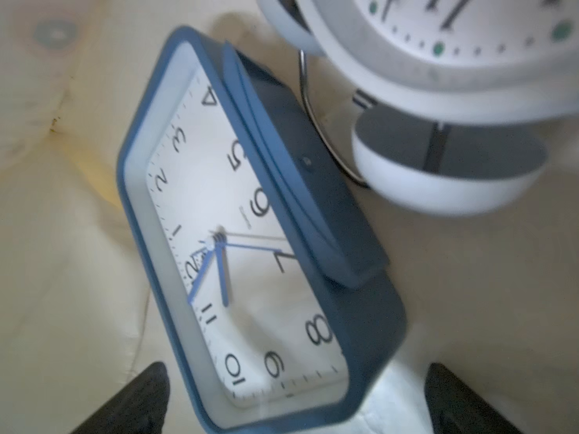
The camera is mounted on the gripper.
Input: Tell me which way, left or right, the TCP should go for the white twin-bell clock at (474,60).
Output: right
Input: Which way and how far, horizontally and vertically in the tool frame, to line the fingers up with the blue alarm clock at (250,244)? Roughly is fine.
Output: left: 2cm and up: 3cm
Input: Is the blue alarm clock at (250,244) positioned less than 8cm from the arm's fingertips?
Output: yes
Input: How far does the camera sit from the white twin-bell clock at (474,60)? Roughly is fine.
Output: 5cm
